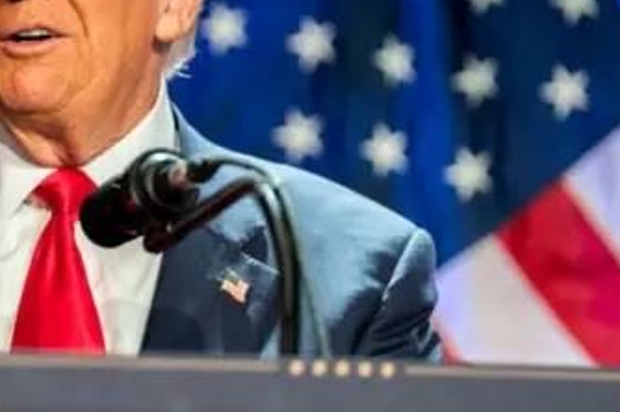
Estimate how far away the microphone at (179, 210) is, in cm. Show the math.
Edges: (81, 205), (331, 355)
Physical size across the line of sight ~ 22.2 cm
Size in the image = sqrt((331 - 81)**2 + (355 - 205)**2) = 292 px
Focal length ~ 3700 px
Distance = focal length * physical size / size in the image = 3700 * 22.2 / 292 = 281.3 cm
